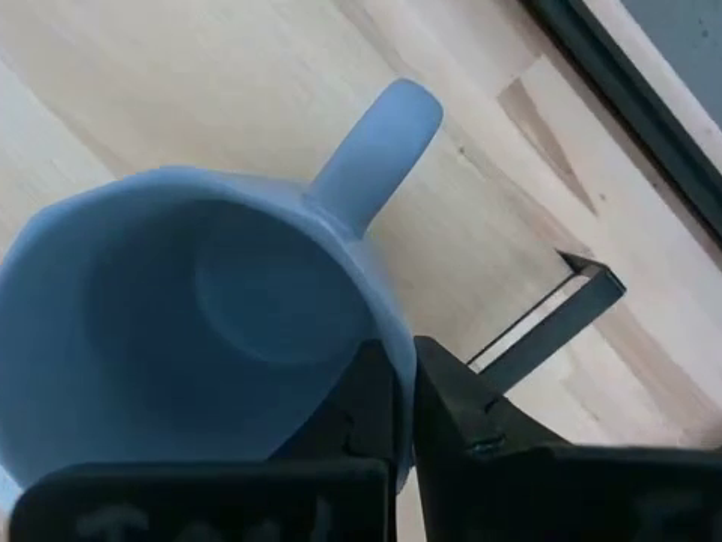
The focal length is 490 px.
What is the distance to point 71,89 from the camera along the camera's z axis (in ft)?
1.092

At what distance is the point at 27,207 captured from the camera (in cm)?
34.5

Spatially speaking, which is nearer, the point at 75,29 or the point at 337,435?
the point at 337,435

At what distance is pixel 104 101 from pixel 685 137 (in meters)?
0.390

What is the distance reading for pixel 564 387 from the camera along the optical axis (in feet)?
1.182

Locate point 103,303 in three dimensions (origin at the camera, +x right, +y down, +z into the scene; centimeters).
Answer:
(-6.7, 0.8, 12.4)

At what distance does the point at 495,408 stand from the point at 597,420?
1.124 feet

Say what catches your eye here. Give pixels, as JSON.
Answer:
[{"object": "handle", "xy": [376, 128]}]

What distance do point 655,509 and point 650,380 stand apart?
37.9 centimetres

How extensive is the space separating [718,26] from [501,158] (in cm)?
111.3

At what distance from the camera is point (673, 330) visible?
353 millimetres

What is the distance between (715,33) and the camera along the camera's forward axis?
3.582 ft

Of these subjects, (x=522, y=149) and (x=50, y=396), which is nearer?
(x=50, y=396)

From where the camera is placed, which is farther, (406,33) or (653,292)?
(653,292)

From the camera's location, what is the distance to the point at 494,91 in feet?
1.081

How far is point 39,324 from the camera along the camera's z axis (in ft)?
0.338

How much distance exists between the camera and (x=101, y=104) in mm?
334

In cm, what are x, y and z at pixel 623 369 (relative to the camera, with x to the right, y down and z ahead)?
(18.9, 7.1, 35.8)
